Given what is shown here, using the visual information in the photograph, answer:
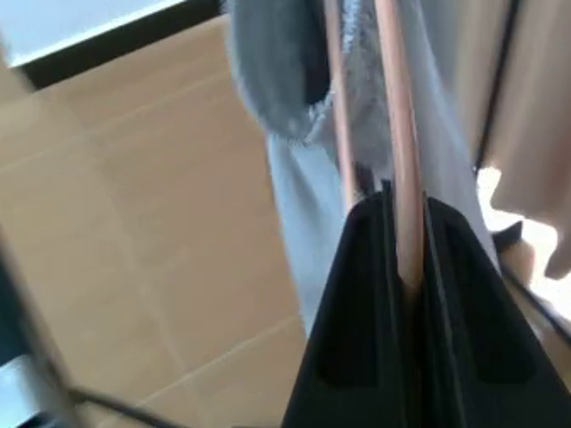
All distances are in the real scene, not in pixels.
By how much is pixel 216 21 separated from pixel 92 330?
1026 mm

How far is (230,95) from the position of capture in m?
1.604

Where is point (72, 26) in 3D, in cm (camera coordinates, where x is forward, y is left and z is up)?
(176.4, 62.4, 55.6)

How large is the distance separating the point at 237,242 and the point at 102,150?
0.515 m

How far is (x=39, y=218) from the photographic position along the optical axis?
4.885 ft

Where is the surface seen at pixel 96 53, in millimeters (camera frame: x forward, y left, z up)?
(1794, 567, 486)

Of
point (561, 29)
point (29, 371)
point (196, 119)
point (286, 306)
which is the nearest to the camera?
point (29, 371)

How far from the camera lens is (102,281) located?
1.339m

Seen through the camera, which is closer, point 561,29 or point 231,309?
point 561,29

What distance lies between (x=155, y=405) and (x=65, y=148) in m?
0.806

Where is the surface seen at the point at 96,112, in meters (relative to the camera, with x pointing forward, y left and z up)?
(1.667, 0.528, 0.284)

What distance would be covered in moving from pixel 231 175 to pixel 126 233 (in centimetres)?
28.8

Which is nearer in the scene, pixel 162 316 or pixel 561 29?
pixel 561 29

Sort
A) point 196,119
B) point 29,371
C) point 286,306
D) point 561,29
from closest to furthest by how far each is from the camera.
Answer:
1. point 29,371
2. point 561,29
3. point 286,306
4. point 196,119

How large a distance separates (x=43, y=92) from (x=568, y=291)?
1.549 meters

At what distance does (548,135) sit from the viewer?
0.916 metres

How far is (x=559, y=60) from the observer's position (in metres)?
0.804

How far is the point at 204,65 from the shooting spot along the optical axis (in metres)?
1.686

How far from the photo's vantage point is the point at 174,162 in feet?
4.922

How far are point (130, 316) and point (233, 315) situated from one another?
0.237 meters

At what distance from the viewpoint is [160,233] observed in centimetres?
137.9

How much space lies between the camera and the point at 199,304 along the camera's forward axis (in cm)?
124.6

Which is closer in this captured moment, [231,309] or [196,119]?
[231,309]
